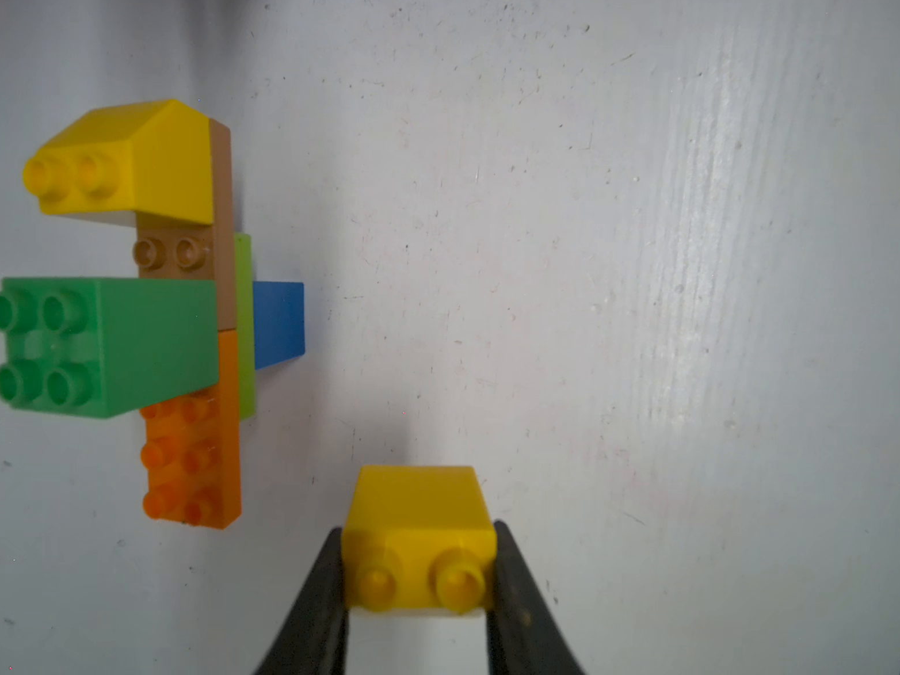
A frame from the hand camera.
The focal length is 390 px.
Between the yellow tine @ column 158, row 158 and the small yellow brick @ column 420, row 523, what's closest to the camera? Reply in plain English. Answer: Comparing the yellow tine @ column 158, row 158 with the small yellow brick @ column 420, row 523, the nearer to the camera is the small yellow brick.
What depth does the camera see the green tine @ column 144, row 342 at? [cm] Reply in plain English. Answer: The distance from the camera to the green tine @ column 144, row 342 is 10.2 cm.
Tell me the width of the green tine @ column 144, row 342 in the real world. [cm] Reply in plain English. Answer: The green tine @ column 144, row 342 measures 3.1 cm across.
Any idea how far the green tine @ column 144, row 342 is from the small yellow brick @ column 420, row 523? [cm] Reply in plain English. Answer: The distance of the green tine @ column 144, row 342 from the small yellow brick @ column 420, row 523 is about 8.2 cm.
